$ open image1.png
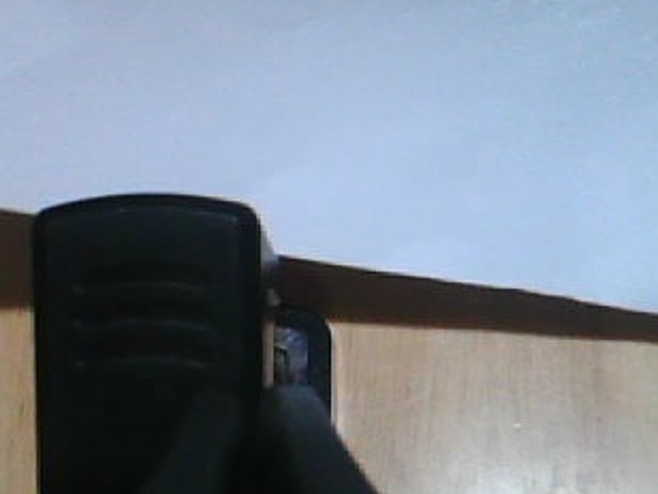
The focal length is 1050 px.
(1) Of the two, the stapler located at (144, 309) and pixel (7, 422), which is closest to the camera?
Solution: stapler located at (144, 309)
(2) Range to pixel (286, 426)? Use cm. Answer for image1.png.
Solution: 10.5
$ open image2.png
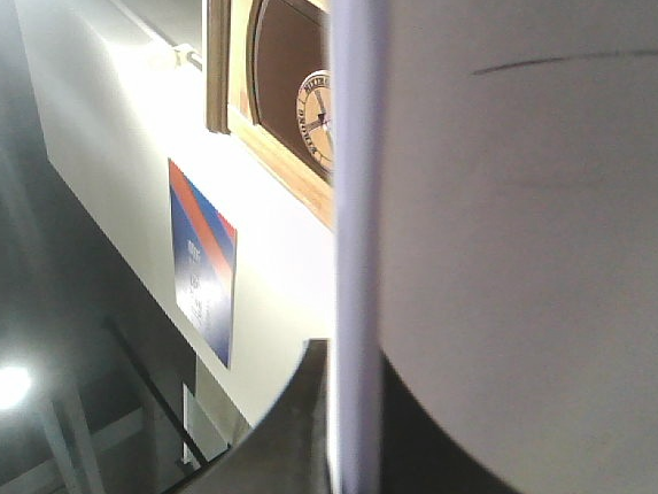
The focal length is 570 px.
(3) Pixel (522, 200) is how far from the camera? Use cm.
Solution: 21.0
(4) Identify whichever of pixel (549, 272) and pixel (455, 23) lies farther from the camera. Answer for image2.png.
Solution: pixel (549, 272)
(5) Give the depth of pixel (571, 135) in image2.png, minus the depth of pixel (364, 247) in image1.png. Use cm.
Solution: -3.3
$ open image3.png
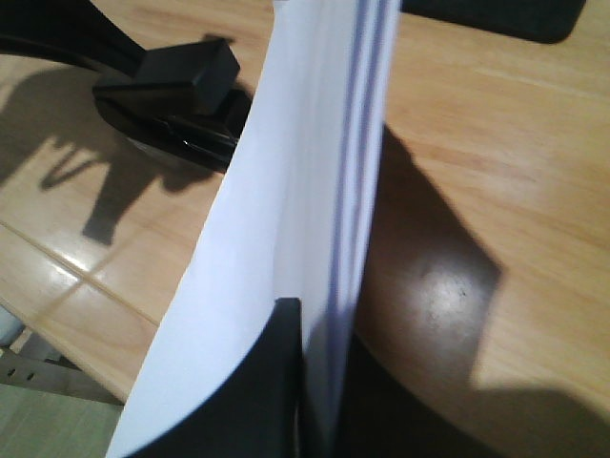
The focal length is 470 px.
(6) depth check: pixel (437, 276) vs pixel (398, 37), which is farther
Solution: pixel (398, 37)
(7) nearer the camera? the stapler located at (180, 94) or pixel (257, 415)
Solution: pixel (257, 415)
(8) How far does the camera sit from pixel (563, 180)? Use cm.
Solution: 26.6
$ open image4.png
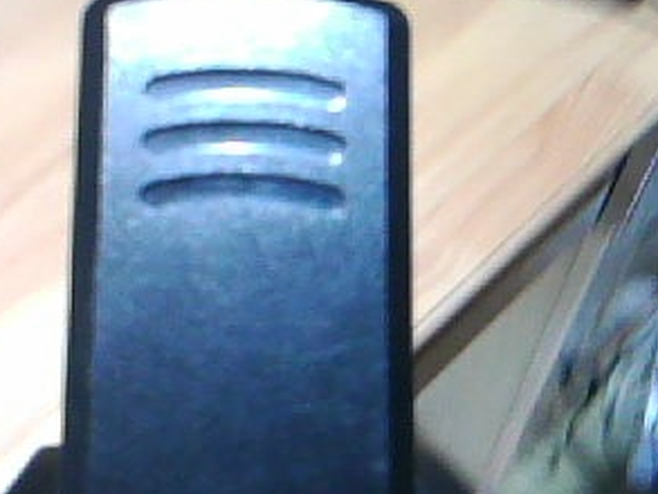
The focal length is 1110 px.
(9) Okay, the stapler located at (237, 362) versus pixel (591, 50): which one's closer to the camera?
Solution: stapler located at (237, 362)
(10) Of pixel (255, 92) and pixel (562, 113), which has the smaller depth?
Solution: pixel (255, 92)
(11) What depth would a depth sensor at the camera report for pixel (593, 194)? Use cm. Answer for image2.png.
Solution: 22.1
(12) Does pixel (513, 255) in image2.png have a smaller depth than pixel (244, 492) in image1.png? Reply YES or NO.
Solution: NO
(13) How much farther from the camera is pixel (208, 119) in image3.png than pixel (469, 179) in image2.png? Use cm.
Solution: 4.6
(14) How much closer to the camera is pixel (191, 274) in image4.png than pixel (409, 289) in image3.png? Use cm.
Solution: 15.7
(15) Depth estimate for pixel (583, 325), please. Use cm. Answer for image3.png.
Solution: 23.3
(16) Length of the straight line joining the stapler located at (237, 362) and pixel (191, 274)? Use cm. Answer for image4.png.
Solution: 0.9
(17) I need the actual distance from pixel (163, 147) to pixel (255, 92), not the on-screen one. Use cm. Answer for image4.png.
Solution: 1.0
